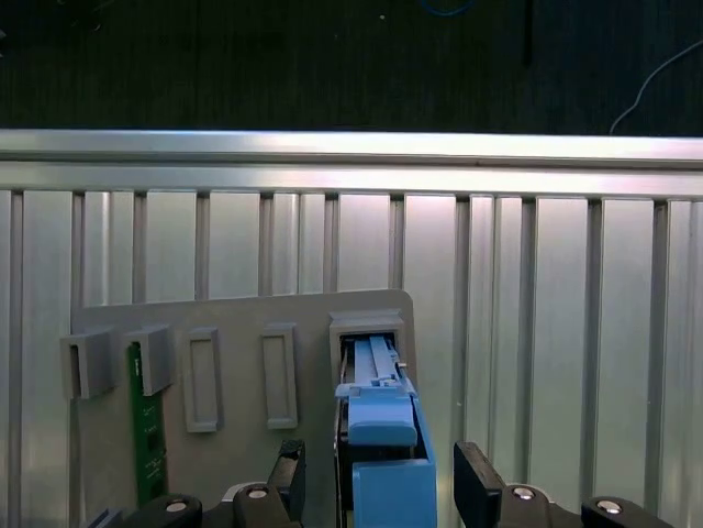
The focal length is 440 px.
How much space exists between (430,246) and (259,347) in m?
0.119

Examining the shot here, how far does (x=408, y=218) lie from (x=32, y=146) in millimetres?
236

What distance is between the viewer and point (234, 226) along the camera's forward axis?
0.872ft

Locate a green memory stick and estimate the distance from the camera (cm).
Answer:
(145, 429), 24.4 cm

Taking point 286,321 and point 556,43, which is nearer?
point 286,321

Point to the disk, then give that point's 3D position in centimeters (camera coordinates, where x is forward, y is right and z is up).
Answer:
[385,440], at (12.3, 0.9, -4.8)

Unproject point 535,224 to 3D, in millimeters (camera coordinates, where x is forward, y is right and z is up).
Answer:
(263, 112, 27)

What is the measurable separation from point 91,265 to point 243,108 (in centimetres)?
91.0

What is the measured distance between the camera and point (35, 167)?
26.8cm

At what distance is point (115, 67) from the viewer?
108.8cm

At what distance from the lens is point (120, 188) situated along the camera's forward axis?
0.876ft

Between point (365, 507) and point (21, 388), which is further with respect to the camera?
point (21, 388)

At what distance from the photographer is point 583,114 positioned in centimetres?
107.6

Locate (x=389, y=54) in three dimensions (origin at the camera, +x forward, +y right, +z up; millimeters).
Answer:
(1070, 93, 532)

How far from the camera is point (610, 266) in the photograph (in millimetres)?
263

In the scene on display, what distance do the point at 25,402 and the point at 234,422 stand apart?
0.135 m

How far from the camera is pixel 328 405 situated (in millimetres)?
260

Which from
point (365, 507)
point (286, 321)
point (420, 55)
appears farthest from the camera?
point (420, 55)

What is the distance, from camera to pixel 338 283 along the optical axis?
266 mm

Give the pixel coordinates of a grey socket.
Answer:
(369,320)
